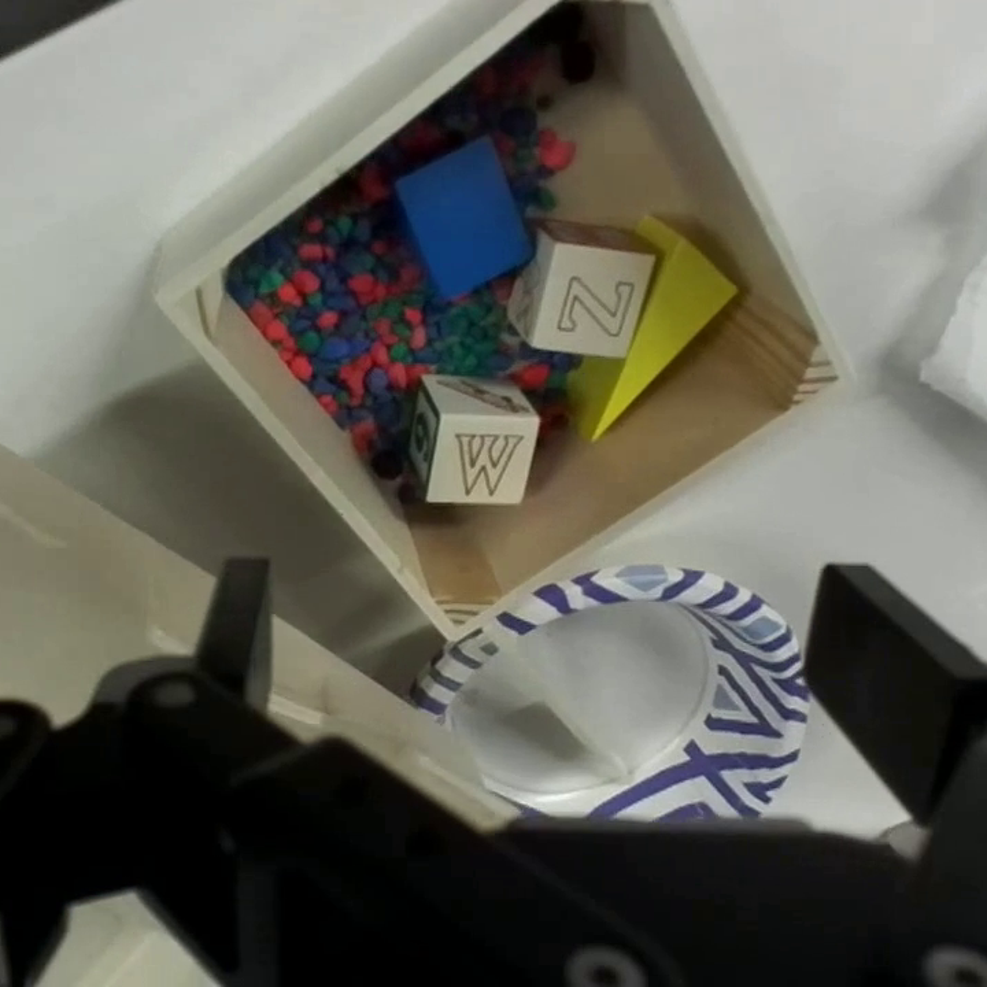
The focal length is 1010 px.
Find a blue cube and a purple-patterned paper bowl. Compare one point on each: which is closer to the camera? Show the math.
Blue cube: pixel (461, 215), depth ≈ 27.3 cm
Purple-patterned paper bowl: pixel (738, 686), depth ≈ 37.0 cm
Comparison: 27.3 < 37.0
Answer: blue cube
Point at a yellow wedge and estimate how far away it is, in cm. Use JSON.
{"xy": [662, 321], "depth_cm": 28.5}
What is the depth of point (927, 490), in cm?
36.1
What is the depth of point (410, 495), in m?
0.332
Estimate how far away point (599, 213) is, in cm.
29.6
